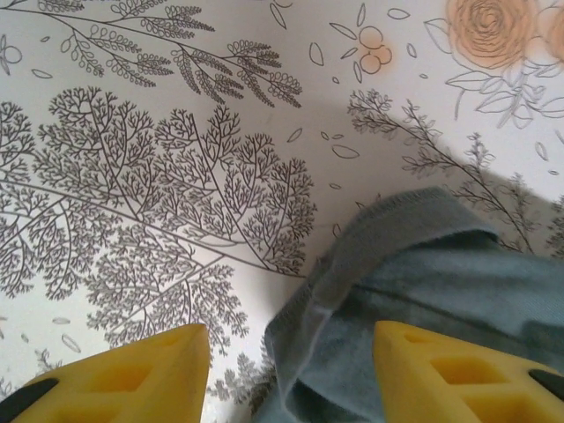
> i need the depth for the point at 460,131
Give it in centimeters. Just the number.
14.2
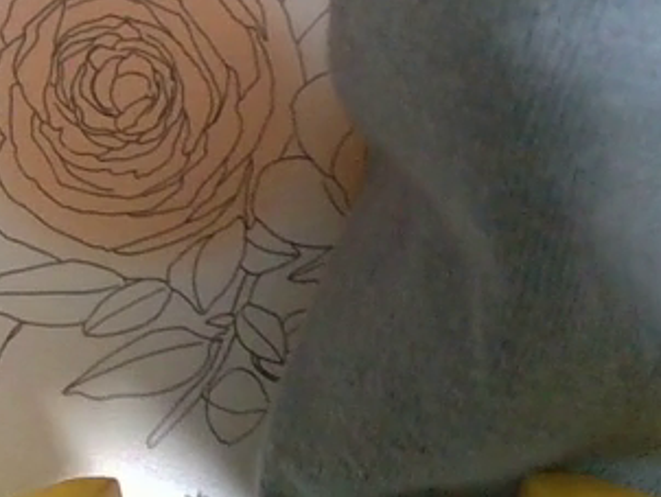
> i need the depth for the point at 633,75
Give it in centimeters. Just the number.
8.2
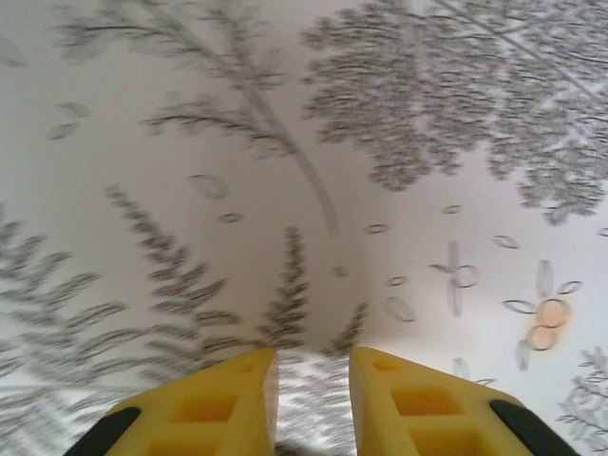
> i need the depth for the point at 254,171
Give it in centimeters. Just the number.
9.1
